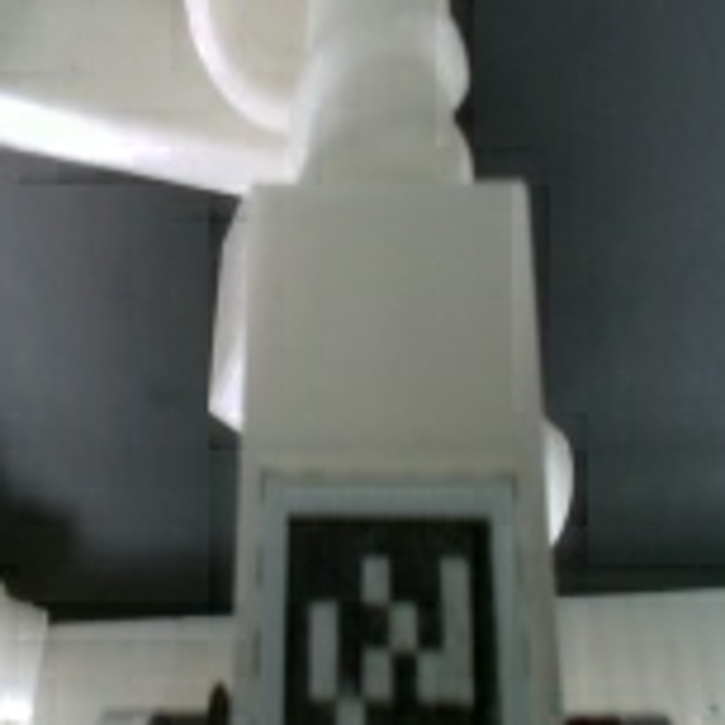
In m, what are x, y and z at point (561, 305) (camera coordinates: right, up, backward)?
(0.049, 0.008, -0.189)

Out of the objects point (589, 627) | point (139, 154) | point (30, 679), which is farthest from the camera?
point (589, 627)

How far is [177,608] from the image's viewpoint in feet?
0.780

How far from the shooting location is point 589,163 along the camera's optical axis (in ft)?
0.559

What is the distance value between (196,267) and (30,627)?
0.091 metres

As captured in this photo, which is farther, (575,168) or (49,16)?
(575,168)

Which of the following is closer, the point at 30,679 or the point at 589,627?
the point at 30,679

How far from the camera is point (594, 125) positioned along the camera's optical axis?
166 mm

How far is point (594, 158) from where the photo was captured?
0.170 metres

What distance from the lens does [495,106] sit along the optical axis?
0.163 meters

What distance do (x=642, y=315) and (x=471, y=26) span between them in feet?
0.222

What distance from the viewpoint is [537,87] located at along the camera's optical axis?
162 millimetres

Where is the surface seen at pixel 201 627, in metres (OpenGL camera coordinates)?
(-0.052, -0.048, -0.238)

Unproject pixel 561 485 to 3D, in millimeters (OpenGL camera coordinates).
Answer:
(48, -17, -182)

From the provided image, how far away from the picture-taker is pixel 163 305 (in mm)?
185

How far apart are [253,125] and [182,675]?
134 mm

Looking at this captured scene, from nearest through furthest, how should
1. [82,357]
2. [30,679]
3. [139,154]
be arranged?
1. [139,154]
2. [82,357]
3. [30,679]

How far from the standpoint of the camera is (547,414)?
0.205 meters

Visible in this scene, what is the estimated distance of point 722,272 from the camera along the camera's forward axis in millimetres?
185

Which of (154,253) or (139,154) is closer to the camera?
(139,154)

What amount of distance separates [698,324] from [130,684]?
173mm

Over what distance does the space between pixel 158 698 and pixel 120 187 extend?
0.334ft

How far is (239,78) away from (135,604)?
14.3cm
